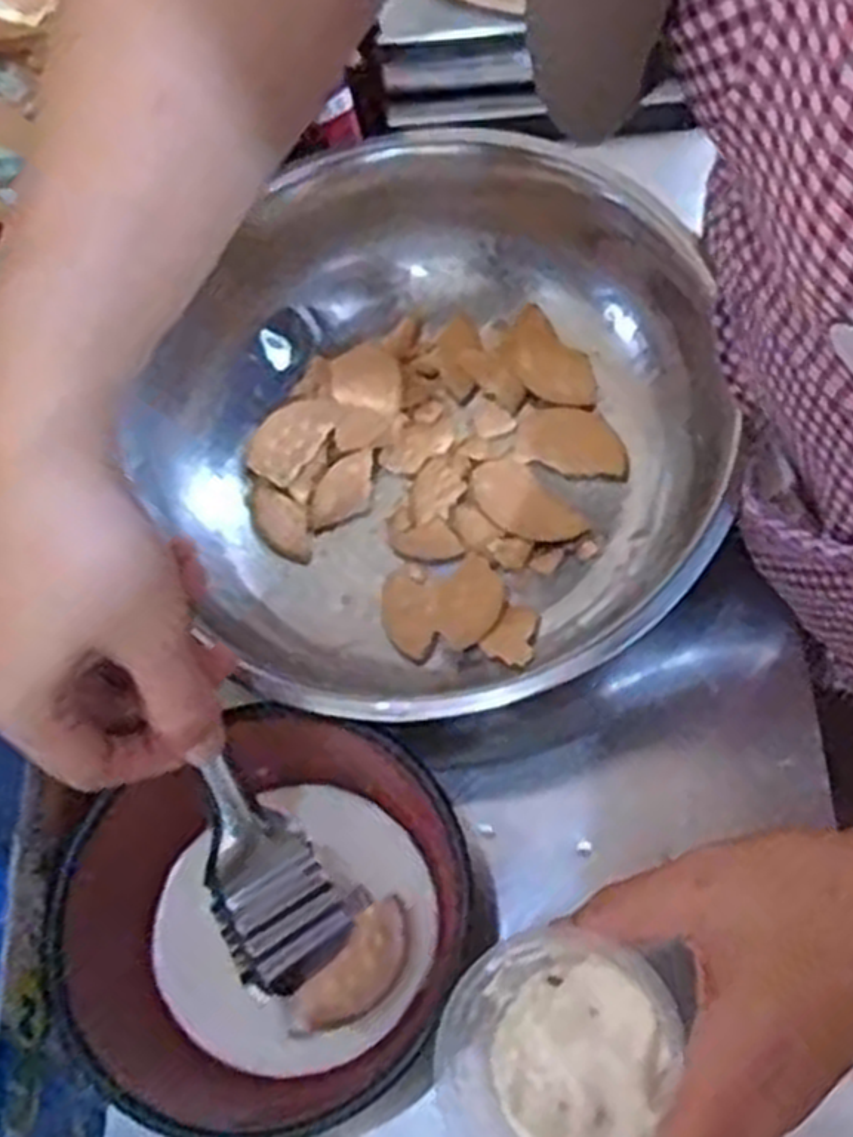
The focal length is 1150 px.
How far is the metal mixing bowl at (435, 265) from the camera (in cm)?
49.6
